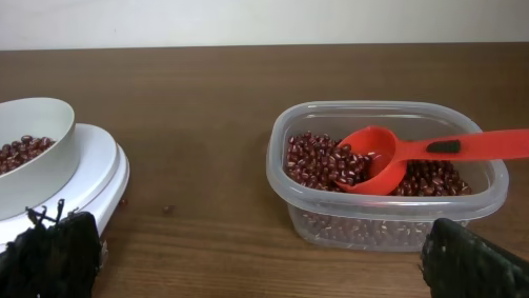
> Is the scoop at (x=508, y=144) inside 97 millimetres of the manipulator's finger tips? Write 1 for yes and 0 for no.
0
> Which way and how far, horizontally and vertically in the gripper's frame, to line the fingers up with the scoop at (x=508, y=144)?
right 139 millimetres; down 29 millimetres
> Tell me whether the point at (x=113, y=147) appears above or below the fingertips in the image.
above
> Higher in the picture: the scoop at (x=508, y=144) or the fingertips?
the scoop at (x=508, y=144)
